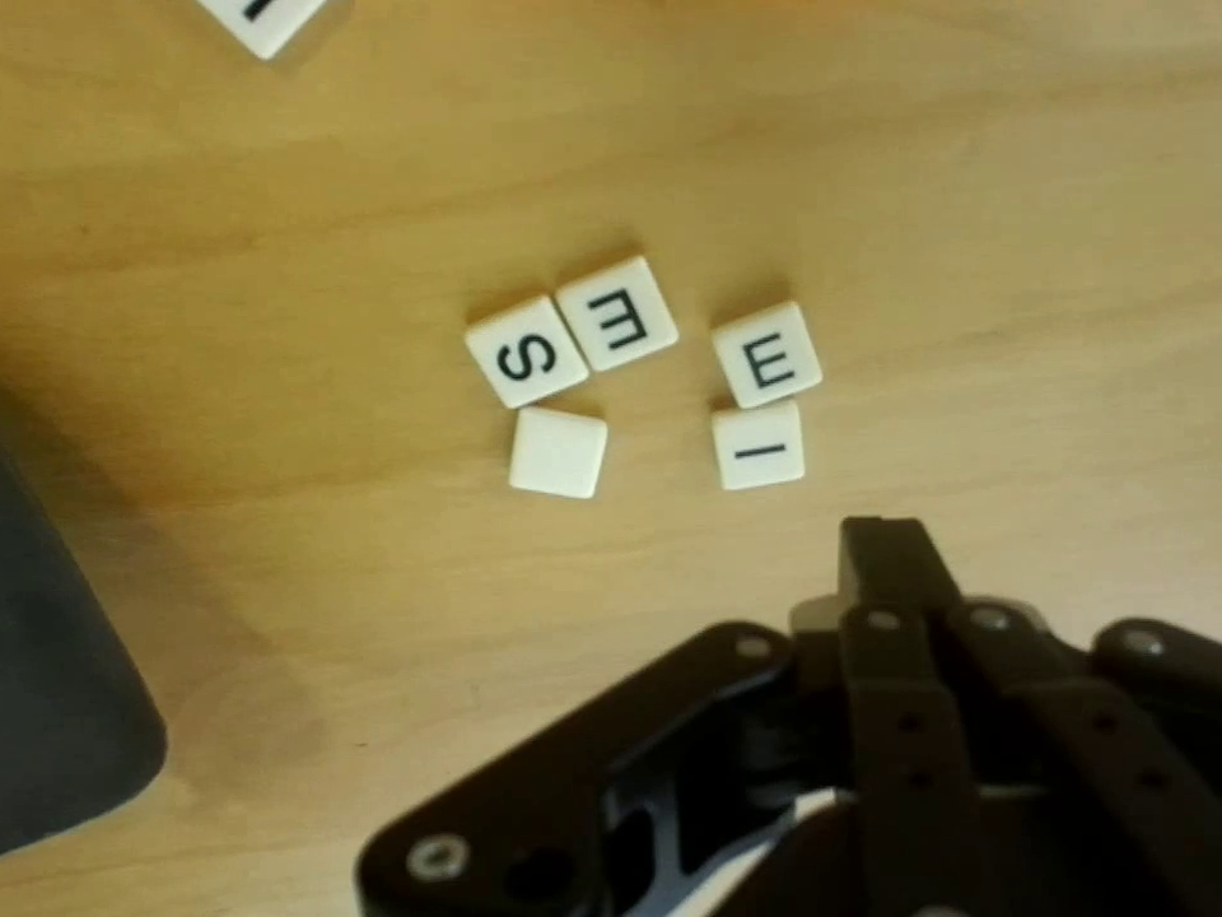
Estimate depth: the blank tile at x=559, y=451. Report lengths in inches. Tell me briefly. The camera sees the blank tile at x=559, y=451 at a depth of 7.8 in.
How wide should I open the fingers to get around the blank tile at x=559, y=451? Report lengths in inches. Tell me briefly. For the blank tile at x=559, y=451, the width is 0.8 in.
